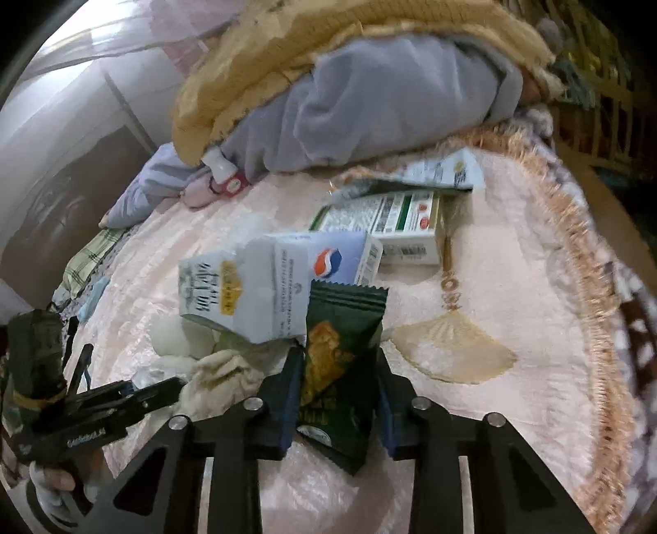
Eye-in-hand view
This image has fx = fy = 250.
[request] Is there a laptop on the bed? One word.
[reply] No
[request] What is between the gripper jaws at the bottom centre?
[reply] A dark green snack packet
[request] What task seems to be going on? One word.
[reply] Tidying
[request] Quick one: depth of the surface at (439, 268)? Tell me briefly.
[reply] Maybe 15.3 centimetres.
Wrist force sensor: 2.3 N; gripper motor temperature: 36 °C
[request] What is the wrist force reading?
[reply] 2.3 N
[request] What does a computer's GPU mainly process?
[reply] Graphics and parallel computations
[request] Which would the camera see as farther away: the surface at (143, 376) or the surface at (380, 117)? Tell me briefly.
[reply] Probably the surface at (380, 117).
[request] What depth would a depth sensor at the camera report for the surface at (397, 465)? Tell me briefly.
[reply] The depth is 9.4 centimetres.
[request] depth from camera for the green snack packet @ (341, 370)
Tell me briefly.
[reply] The camera is 9.3 centimetres from the green snack packet @ (341, 370).
